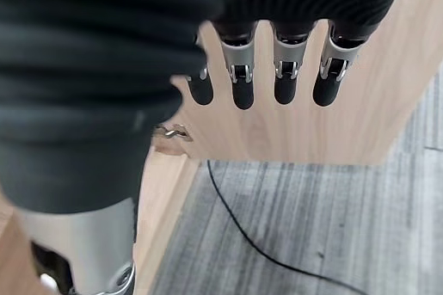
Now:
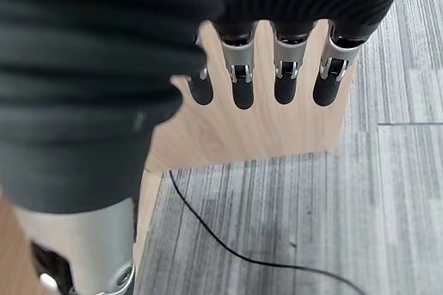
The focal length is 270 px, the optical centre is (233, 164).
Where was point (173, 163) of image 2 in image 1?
[215, 153]
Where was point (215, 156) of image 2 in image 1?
[255, 153]
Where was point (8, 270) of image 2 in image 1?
hidden
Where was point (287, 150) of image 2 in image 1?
[329, 159]
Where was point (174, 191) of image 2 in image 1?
[209, 180]
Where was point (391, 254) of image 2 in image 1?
[423, 281]
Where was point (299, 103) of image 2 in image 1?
[357, 112]
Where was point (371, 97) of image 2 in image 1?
[421, 120]
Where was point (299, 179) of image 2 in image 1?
[335, 190]
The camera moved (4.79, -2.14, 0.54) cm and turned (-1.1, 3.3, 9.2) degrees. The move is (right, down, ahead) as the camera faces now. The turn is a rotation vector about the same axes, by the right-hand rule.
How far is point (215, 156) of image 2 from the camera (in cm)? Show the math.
In image 1: (255, 153)
Lens distortion: small
Corrected for the turn = (255, 153) rotated by (1.1, -3.3, -9.2) degrees = (237, 146)
Shift in x = 237 - 215 = 22 px
Pixels from centre = 237 - 233 = 4 px
Depth = (focal length · move right - pixels from centre · move ahead) / shift = (270 · 4.79 - 4 · 0.54) / 22 = (1293.3 - 2.16) / 22 = 1291.14 / 22 = 58.7 cm
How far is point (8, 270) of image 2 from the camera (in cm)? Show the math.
In image 1: hidden, so can't triangulate
Depth ≈ 54.4 cm
